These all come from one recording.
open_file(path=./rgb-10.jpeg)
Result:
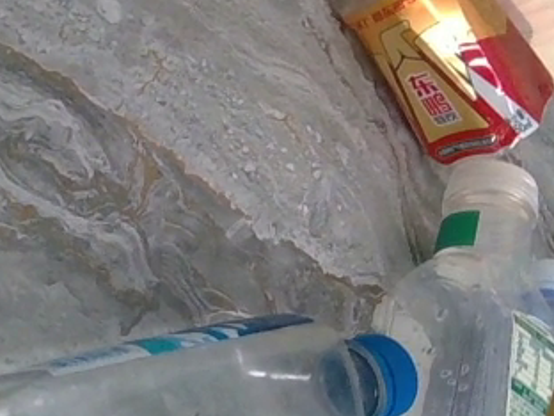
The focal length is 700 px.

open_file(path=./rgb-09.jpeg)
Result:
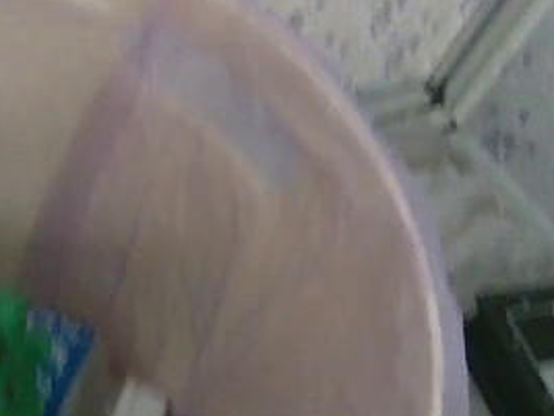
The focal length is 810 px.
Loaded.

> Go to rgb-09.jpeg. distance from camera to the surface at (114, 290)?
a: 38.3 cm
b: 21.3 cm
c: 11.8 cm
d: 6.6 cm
a: 38.3 cm
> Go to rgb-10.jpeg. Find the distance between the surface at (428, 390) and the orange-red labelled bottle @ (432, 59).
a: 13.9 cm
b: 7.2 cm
a: 13.9 cm
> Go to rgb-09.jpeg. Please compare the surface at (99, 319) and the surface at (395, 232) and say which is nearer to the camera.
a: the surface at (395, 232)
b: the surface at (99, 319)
a: the surface at (395, 232)
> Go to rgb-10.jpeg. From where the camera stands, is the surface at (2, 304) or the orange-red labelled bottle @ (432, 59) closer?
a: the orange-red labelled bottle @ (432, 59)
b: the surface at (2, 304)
b: the surface at (2, 304)
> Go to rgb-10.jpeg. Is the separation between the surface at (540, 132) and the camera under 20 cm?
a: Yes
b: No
b: No
